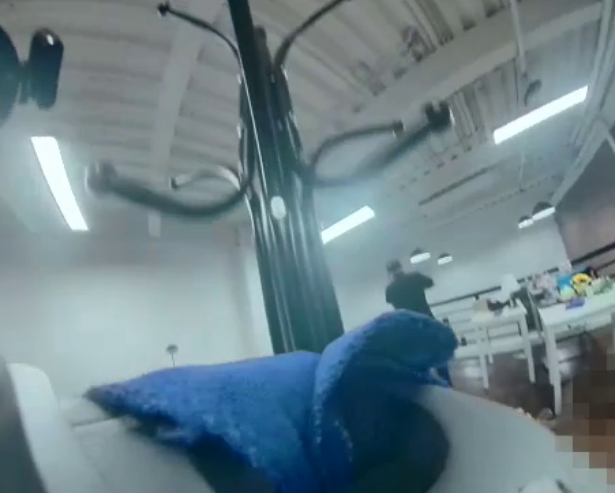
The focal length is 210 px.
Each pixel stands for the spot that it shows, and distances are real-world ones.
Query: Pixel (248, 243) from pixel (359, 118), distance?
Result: Best guess: 104.1 in.
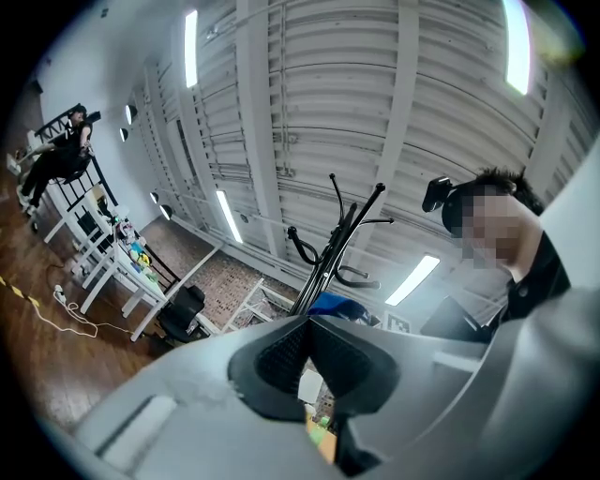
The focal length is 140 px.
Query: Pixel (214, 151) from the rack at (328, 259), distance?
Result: Best guess: 133.9 in.
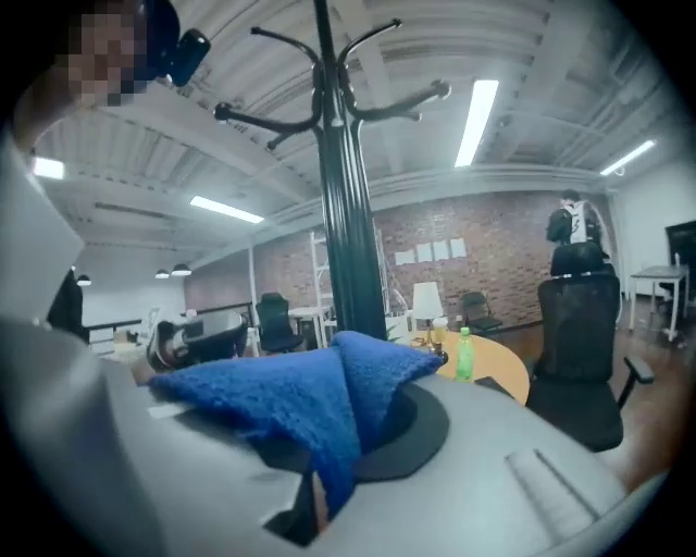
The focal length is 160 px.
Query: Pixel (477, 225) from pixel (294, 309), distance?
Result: Best guess: 152.0 in.
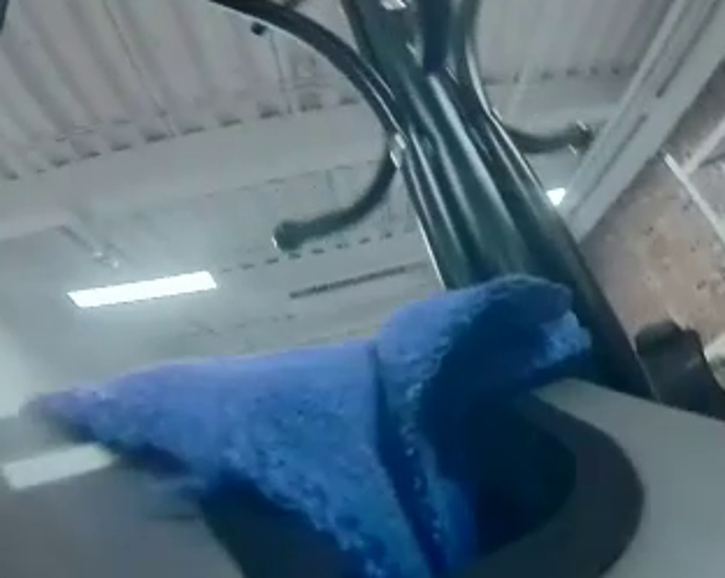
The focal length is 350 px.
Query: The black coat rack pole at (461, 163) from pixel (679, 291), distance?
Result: Best guess: 142.5 in.
